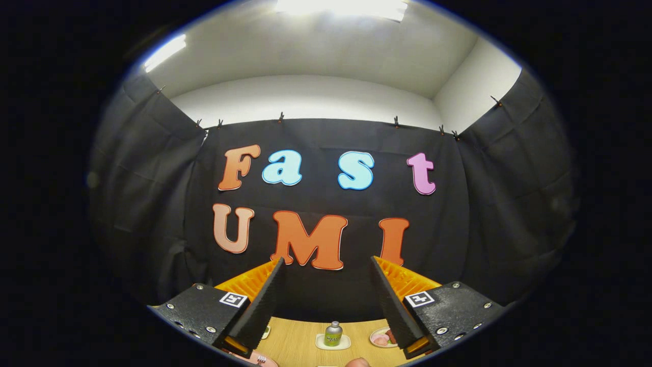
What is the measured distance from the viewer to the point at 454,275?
0.594m

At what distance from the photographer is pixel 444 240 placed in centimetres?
65.8

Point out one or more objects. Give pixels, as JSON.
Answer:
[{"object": "black cloth wall", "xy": [483, 204]}, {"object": "wooden table", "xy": [298, 339]}, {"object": "small plate", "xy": [380, 337]}, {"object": "pale square dish", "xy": [346, 342]}]

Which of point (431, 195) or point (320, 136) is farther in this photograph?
point (320, 136)

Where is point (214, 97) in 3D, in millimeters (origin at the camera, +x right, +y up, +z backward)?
(-1682, 1545, -1602)

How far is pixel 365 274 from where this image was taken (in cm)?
67.0

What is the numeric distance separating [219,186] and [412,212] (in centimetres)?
108.0

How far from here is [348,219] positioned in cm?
74.7

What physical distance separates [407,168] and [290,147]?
654 millimetres

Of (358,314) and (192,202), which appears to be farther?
(192,202)

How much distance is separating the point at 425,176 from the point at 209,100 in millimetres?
2784

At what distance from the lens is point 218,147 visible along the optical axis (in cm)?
95.0

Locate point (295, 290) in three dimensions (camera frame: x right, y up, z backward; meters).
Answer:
(-0.169, -0.559, -0.664)

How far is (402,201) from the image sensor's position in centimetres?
74.6

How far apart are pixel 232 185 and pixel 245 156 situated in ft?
0.722

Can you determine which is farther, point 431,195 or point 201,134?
point 201,134

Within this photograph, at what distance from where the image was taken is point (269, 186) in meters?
0.834

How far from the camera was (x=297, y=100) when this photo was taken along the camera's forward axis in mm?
1680
